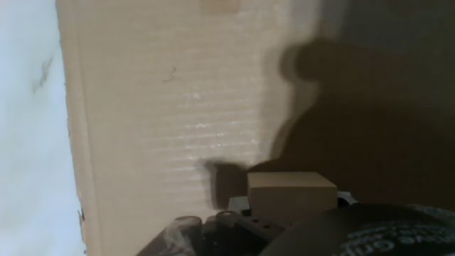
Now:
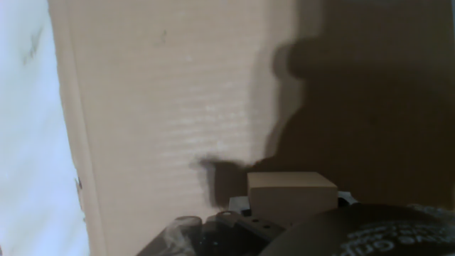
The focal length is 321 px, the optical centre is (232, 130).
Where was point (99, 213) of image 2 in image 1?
[100, 245]
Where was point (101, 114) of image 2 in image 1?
[107, 146]
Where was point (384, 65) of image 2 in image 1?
[394, 112]
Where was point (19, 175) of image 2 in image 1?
[22, 202]
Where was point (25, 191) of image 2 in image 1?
[27, 219]
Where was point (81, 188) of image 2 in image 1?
[83, 220]
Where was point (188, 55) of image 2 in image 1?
[197, 92]
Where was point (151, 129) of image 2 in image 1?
[156, 163]
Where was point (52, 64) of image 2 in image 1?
[61, 94]
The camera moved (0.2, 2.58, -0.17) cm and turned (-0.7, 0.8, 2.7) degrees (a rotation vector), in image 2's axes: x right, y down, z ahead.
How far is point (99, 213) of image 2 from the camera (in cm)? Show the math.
Match in image 1: (100, 245)
Lens distortion: small
Corrected for the turn = (100, 245) rotated by (0.7, -0.8, -2.7) degrees = (101, 247)
Disparity in y = 247 − 213 = 34 px
Pixels from centre = 247 − 130 = 117 px
Depth = (focal length × move down − pixels from centre × move ahead) / disparity = (321 × 2.58 − 117 × (-0.17)) / 34 = (828.18 − (-19.89)) / 34 = 848.07 / 34 = 24.9 cm
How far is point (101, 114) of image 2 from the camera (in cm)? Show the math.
Match in image 1: (107, 146)
Lens distortion: small
Corrected for the turn = (107, 146) rotated by (0.7, -0.8, -2.7) degrees = (103, 148)
Disparity in y = 148 − 114 = 34 px
Pixels from centre = 148 − 130 = 18 px
Depth = (focal length × move down − pixels from centre × move ahead) / disparity = (321 × 2.58 − 18 × (-0.17)) / 34 = (828.18 − (-3.06)) / 34 = 831.24 / 34 = 24.4 cm
